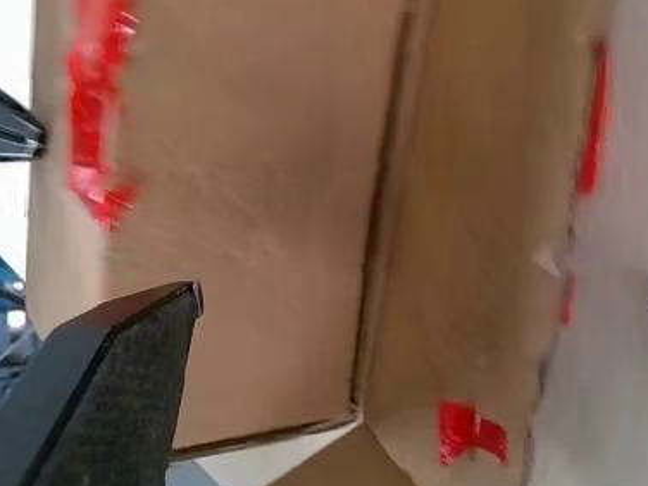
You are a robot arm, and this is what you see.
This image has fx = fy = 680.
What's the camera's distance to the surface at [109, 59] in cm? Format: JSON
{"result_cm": 11}

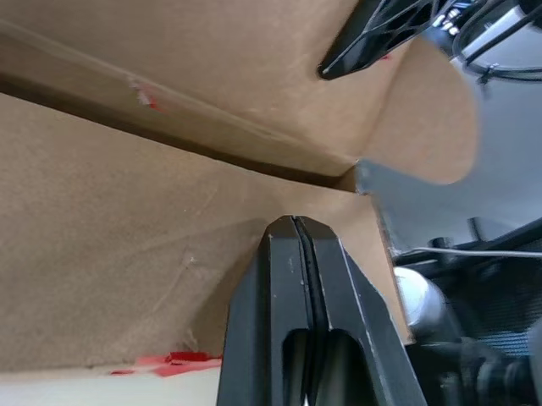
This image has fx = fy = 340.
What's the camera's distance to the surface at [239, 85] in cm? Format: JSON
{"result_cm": 9}

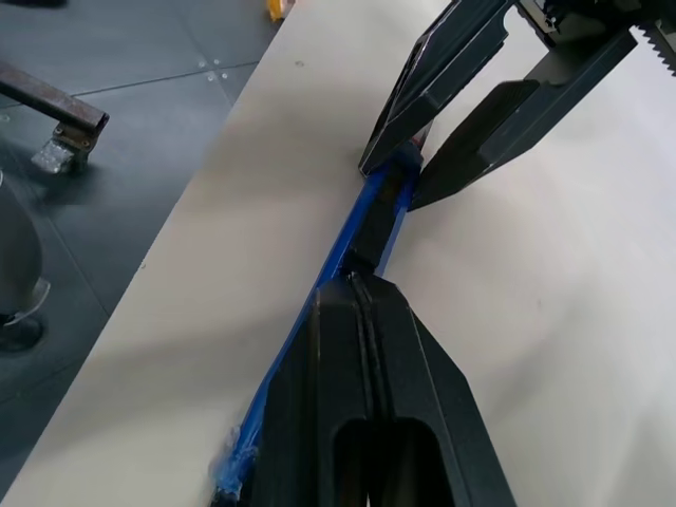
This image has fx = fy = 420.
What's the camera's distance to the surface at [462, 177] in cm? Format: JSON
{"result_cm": 11}

